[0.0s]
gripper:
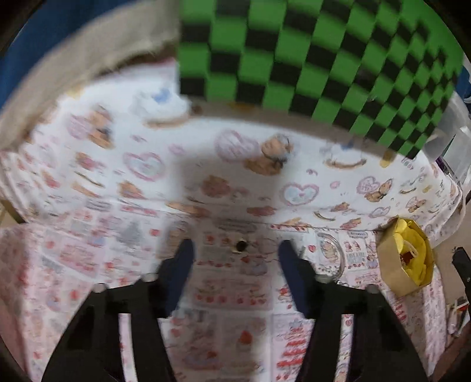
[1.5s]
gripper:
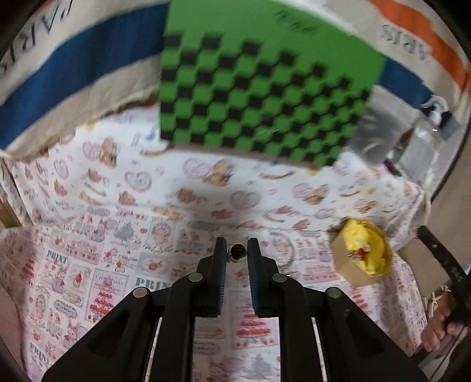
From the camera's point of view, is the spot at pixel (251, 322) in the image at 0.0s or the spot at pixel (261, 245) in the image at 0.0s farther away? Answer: The spot at pixel (261, 245) in the image at 0.0s.
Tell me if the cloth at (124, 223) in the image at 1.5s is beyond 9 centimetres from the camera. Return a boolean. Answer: True
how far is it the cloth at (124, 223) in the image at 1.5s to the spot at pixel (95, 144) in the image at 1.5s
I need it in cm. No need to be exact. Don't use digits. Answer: Twelve centimetres.
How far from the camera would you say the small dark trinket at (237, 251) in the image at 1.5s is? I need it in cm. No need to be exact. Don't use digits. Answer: Thirteen centimetres.
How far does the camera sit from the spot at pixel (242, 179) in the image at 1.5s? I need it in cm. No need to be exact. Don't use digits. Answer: Twenty centimetres.
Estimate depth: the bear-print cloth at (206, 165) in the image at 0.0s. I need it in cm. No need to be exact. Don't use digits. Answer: Thirteen centimetres.
